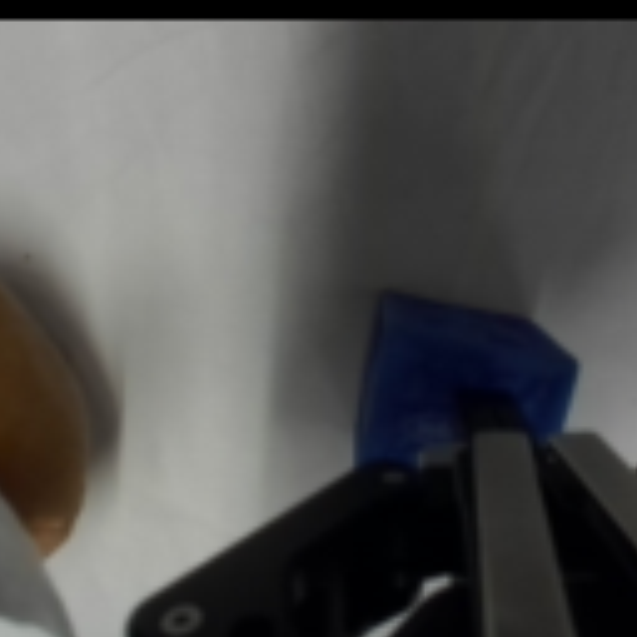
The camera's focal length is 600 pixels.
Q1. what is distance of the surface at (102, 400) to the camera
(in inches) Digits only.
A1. 8.8

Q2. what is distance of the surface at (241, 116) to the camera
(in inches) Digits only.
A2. 8.0

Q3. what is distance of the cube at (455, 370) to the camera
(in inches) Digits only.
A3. 6.3

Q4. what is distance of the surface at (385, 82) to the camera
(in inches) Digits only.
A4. 7.8

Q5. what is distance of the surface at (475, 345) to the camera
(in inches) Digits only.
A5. 6.3

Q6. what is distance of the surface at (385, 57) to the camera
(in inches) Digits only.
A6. 7.7

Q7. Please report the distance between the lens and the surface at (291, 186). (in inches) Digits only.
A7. 8.1

